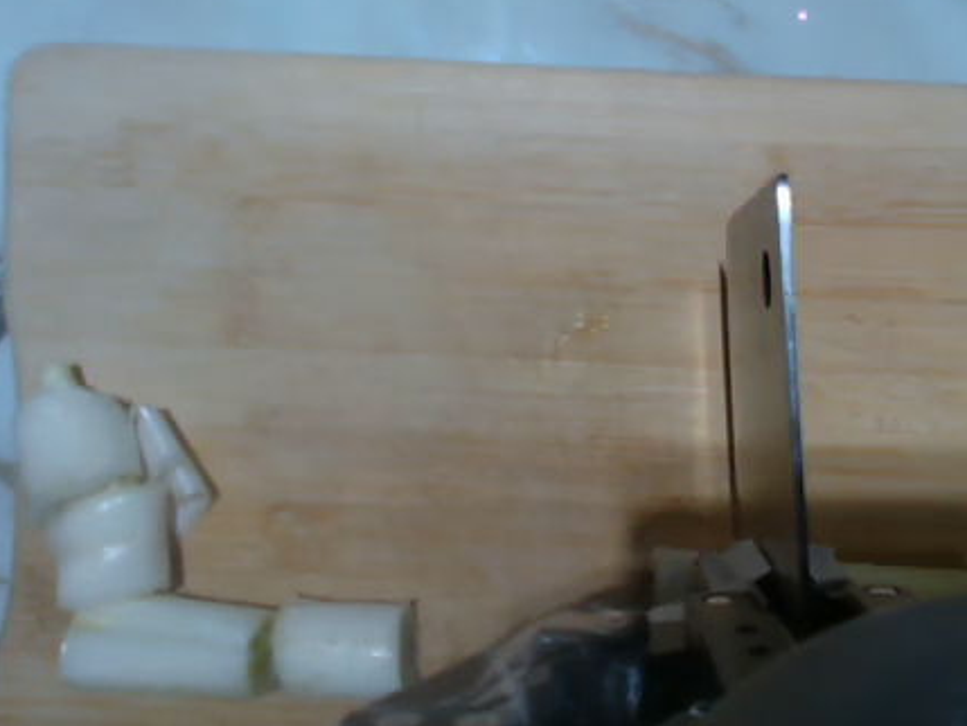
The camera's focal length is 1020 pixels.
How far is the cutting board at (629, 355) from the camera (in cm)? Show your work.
Real span ≈ 13.5 cm
Edge pixels: (619, 580), (642, 75)
Span in pixels = √((642 − 619)² + (580 − 75)²) = 506 px
Depth = focal length × real span / span in pixels = 1020 × 13.5 / 506 = 27.2 cm
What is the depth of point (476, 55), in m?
0.290
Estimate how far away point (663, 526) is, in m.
0.273
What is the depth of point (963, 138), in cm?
27.3
